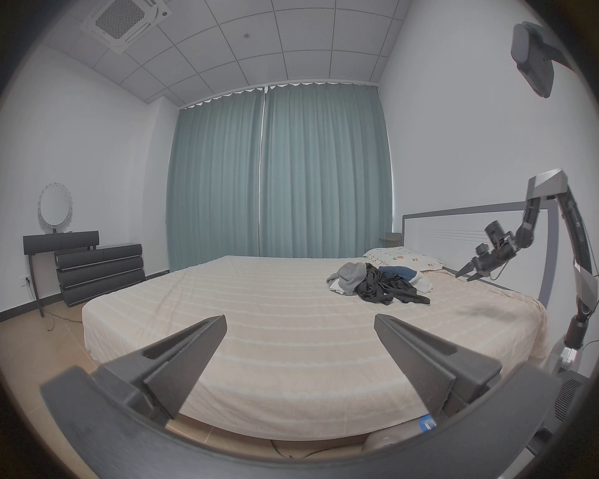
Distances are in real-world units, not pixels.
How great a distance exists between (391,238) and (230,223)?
204.1 cm

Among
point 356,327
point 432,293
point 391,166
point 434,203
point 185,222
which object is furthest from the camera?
point 185,222

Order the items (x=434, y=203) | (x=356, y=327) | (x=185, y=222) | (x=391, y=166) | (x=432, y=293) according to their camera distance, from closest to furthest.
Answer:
(x=356, y=327) → (x=432, y=293) → (x=434, y=203) → (x=391, y=166) → (x=185, y=222)

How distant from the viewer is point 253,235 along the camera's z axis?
79.56 inches

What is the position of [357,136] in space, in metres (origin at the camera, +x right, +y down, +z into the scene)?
(0.778, -1.351, 1.828)

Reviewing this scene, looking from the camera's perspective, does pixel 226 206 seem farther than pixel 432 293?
Yes

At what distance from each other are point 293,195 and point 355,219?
81.6 cm

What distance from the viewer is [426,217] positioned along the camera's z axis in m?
1.172

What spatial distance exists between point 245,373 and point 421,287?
0.808 meters

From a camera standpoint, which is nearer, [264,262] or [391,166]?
[264,262]

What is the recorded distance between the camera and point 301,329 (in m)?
0.465

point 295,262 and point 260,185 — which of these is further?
point 260,185

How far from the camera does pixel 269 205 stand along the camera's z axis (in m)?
1.978

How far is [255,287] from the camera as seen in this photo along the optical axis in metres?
0.800

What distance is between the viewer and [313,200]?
1930 millimetres

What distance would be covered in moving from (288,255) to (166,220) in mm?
2074

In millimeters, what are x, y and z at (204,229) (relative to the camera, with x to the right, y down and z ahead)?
(-1323, -134, 2086)

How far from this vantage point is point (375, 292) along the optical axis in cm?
67.2

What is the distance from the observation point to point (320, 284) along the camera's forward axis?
868 mm

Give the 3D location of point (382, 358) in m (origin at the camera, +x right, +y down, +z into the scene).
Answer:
(0.206, 0.291, 0.311)

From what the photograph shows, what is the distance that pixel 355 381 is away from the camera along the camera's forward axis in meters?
0.260

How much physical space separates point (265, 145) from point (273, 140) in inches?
4.68

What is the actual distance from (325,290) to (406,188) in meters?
1.511
